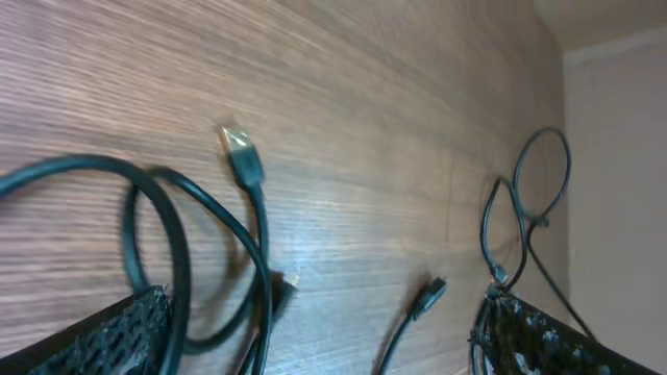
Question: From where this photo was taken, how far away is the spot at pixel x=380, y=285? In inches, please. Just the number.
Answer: 10.0

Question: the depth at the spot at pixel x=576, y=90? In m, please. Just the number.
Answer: 0.642

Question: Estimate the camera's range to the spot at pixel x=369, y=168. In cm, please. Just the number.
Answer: 25.1

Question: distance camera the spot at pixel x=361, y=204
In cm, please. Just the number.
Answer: 24.3

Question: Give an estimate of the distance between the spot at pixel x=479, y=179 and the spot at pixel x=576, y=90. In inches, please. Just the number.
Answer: 17.2

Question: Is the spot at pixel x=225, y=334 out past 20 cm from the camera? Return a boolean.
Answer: false

